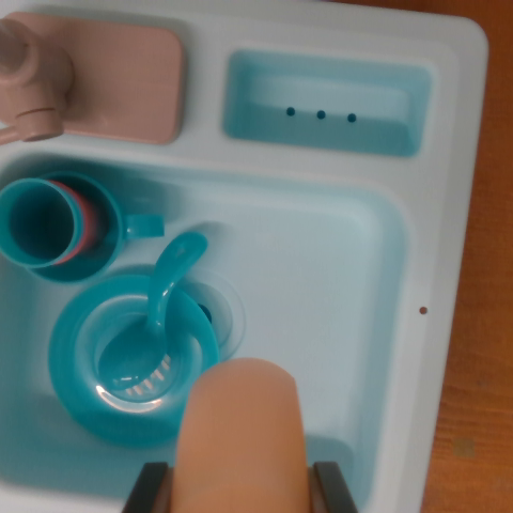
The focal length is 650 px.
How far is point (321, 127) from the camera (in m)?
0.341
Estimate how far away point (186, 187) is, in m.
0.365
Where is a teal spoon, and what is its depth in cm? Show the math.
Position in the image: (136, 352)
Edges: (114, 388), (203, 236)
Span in pixels = √((203 − 114)² + (388 − 236)²) = 176 px
Real span ≈ 9.4 cm
Depth = focal length × real span / span in pixels = 650 × 9.4 / 176 = 34.7 cm
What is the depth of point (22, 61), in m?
0.247
